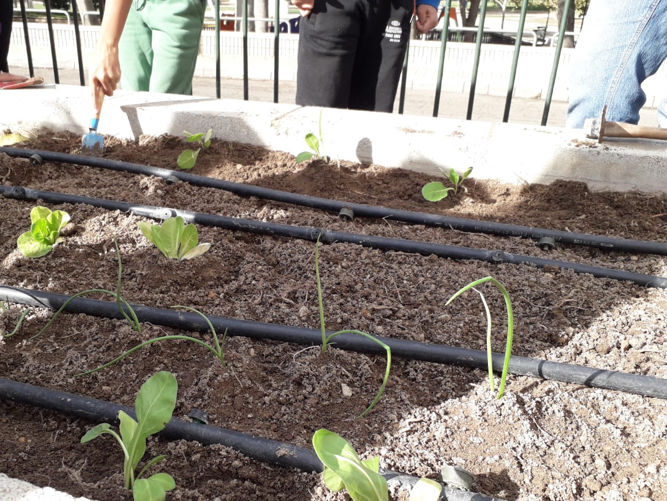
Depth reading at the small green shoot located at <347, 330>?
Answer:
82.9 centimeters.
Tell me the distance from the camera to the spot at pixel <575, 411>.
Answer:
Looks like 80.2 centimeters.
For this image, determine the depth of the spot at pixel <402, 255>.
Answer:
Approximately 104.7 centimeters.
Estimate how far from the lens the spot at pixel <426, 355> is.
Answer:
I'd say 85.6 centimeters.
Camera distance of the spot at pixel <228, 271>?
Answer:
The spot at pixel <228, 271> sits about 101.7 centimeters away.
